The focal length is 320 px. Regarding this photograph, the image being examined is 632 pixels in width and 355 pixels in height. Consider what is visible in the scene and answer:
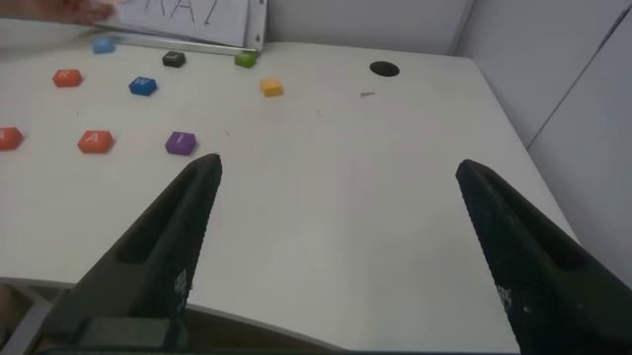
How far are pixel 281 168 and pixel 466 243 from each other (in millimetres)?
241

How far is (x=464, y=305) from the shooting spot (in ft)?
1.023

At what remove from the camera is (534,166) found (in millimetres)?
465

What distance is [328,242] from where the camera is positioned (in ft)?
1.152

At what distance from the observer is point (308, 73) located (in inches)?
23.40

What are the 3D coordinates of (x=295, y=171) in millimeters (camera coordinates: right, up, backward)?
(-23, 13, -422)

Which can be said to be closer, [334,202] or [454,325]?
[454,325]

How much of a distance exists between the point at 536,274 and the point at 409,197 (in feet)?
1.077

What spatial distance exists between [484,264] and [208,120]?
16.15 inches

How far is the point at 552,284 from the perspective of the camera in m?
0.077

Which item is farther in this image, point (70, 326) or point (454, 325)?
point (454, 325)

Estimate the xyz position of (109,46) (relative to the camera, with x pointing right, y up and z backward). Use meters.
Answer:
(-0.381, 0.251, -0.591)

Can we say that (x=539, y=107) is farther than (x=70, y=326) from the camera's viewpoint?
Yes

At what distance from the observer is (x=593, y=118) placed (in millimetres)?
400

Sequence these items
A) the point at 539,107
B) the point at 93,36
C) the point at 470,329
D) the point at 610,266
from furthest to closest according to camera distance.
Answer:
the point at 93,36 > the point at 539,107 > the point at 610,266 > the point at 470,329

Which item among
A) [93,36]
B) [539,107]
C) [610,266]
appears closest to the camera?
[610,266]

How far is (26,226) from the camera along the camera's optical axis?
0.339 m

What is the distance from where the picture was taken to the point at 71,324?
0.060 m

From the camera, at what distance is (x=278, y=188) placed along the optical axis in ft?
1.312

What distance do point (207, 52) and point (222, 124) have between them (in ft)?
0.742

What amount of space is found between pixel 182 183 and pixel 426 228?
326mm

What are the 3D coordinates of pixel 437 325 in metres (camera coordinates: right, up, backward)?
(0.116, -0.135, -0.296)

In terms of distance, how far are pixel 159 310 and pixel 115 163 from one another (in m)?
0.405
